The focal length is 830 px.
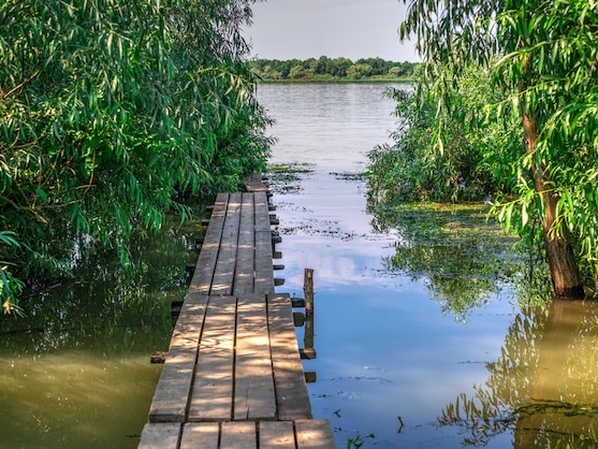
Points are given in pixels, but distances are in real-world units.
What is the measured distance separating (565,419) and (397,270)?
17.3 ft

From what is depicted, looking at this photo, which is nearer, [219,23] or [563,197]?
[563,197]

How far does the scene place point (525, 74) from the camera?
8.55 meters

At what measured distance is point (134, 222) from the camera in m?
13.9

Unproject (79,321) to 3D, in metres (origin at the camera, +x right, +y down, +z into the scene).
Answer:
(-2.36, 1.05, 8.96)

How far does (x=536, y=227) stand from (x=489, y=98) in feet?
12.6

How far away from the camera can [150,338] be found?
27.9 feet

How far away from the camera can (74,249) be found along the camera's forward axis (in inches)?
454

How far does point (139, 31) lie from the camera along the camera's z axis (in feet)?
23.7

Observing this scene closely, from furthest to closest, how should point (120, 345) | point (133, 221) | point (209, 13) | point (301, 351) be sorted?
1. point (133, 221)
2. point (209, 13)
3. point (120, 345)
4. point (301, 351)

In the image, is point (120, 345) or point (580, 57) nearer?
point (580, 57)

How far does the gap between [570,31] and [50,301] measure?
635 cm

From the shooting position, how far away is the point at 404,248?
508 inches

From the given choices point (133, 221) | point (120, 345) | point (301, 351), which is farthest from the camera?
point (133, 221)

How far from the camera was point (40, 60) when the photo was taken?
24.2ft

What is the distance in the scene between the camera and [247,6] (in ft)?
49.4

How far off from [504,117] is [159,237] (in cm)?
665

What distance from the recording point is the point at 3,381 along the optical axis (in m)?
7.28

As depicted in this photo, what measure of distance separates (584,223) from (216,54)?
20.4 feet

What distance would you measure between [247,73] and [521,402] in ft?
21.7

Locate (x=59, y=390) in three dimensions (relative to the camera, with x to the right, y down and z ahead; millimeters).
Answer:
(-2048, 1419, 7103)

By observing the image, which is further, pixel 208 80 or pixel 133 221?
pixel 133 221

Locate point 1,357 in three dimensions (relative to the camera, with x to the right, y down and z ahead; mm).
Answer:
(-2815, 1255, 7871)
